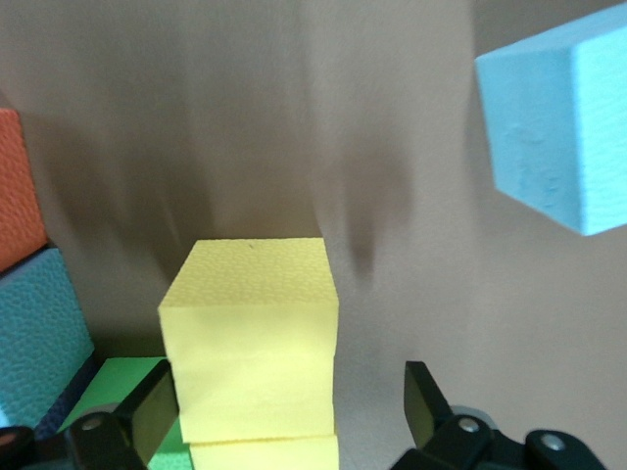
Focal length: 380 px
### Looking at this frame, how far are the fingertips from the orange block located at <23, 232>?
roughly 13.3 cm

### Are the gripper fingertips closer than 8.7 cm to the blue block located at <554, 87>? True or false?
False.

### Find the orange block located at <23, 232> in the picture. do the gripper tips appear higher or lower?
Lower.

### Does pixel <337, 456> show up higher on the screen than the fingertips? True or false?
False.

